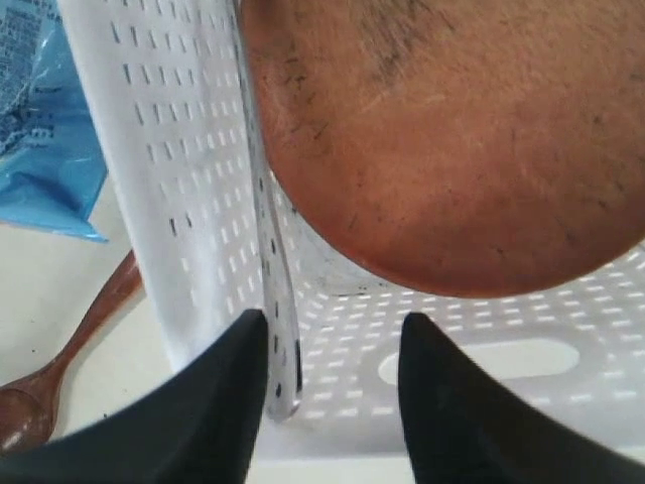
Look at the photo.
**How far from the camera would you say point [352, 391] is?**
14.1 centimetres.

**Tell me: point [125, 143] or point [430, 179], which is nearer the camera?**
Point [125, 143].

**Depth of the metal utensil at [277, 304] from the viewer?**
17.4 centimetres.

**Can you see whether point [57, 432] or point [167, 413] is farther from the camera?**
Point [57, 432].

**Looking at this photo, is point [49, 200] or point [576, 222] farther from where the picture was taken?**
Point [49, 200].

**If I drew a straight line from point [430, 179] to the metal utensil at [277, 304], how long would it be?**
6.7 centimetres.

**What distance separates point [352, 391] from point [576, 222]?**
7.7 centimetres.

